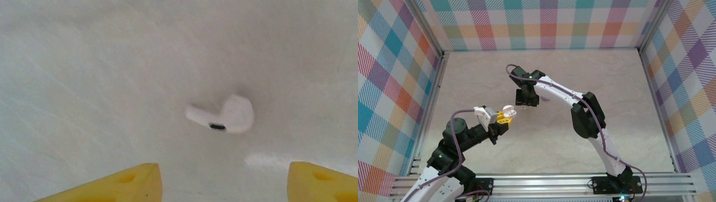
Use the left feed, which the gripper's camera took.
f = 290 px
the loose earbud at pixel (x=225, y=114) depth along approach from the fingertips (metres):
0.047
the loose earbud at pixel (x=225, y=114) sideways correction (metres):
0.002 to the right
